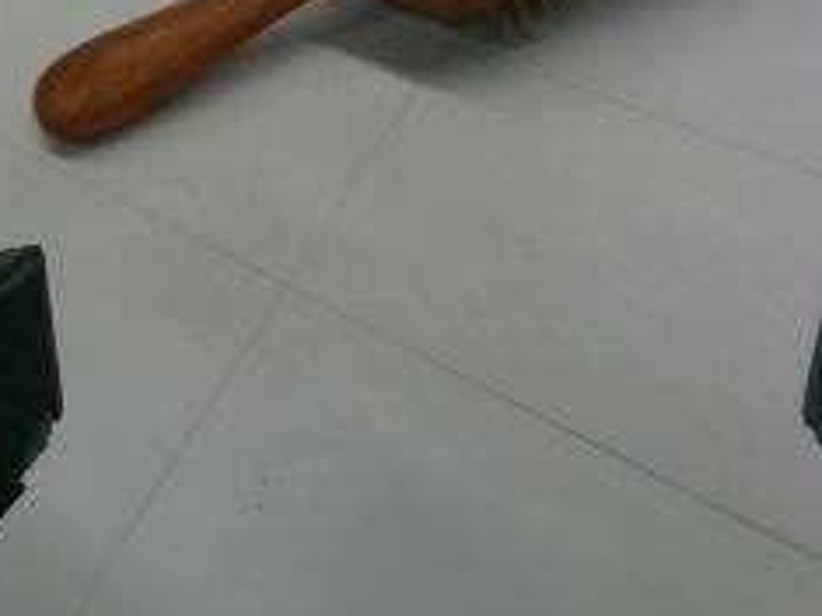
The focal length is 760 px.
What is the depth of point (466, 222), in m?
0.21
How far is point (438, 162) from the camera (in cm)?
21.8
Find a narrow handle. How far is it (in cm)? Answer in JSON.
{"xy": [131, 68], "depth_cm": 22.3}
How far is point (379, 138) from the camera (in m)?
0.23
